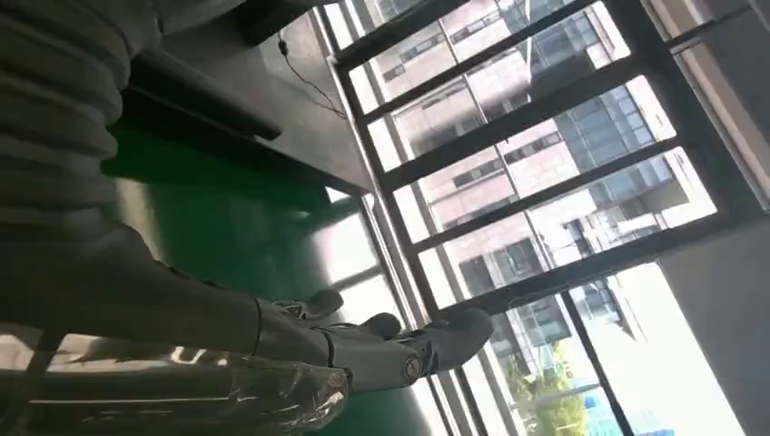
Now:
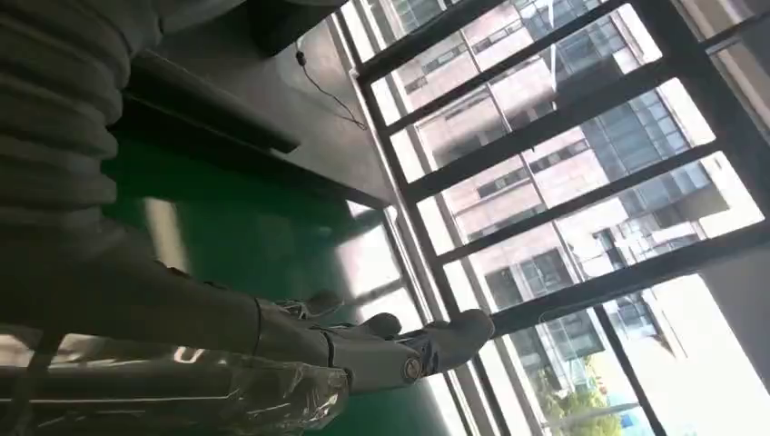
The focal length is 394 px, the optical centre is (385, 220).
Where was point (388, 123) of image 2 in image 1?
[366, 111]
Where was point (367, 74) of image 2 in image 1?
[345, 61]
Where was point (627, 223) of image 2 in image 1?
[596, 214]
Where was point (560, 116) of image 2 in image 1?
[534, 109]
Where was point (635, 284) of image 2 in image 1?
[599, 272]
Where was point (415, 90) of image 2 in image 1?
[393, 78]
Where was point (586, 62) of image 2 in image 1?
[560, 55]
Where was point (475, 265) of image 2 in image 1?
[449, 253]
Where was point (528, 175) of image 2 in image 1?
[503, 166]
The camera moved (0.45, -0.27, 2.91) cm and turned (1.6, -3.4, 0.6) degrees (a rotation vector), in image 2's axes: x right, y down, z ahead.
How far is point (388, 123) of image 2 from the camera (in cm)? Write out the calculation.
Same point in image 1: (366, 111)
Lens distortion: small
With the camera's turn undone = (366, 111) rotated by (-1.6, 3.4, -0.6) degrees = (388, 123)
Shift in x = 388 - 388 = 0 px, too small to triangulate
Estimated depth ≈ 375.4 cm
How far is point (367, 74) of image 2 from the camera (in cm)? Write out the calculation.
Same point in image 1: (345, 61)
Lens distortion: small
With the camera's turn undone = (345, 61) rotated by (-1.6, 3.4, -0.6) degrees = (367, 75)
Shift in y = 75 - 74 = 1 px, too small to triangulate
Estimated depth ≈ 383.1 cm
